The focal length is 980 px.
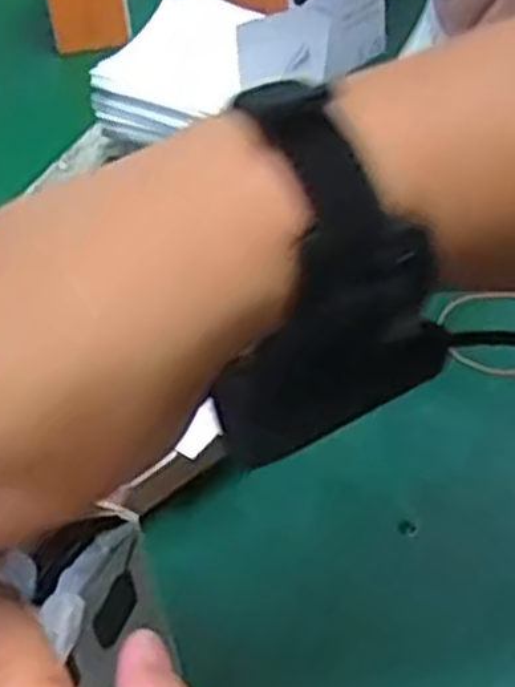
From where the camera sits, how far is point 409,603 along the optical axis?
422 millimetres

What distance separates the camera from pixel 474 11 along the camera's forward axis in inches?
19.86

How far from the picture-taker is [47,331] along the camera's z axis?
0.235m

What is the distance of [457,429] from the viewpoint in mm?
496

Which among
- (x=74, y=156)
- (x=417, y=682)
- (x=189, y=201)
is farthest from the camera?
(x=74, y=156)

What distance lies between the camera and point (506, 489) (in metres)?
0.471

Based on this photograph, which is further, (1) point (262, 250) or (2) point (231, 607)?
(2) point (231, 607)

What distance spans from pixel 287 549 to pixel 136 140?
0.278m

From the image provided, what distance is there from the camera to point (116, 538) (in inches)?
12.44

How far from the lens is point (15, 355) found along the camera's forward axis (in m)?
0.237

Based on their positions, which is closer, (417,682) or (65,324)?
(65,324)

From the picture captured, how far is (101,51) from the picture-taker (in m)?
0.794

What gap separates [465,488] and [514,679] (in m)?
0.096

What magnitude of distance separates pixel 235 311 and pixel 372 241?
37mm

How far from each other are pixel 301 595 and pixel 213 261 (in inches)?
9.27

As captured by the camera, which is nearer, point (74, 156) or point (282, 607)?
point (282, 607)

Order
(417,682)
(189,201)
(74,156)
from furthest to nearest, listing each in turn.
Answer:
(74,156) → (417,682) → (189,201)

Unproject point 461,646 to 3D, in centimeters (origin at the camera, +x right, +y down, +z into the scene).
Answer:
(8.3, 12.2, 40.9)

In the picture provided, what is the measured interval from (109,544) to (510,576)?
197mm

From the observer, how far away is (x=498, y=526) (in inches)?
17.69

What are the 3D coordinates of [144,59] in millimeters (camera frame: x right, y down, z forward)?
(-77, -193, 654)

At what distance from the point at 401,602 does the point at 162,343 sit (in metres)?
0.231

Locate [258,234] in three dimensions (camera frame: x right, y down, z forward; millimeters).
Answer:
(0, -25, 226)
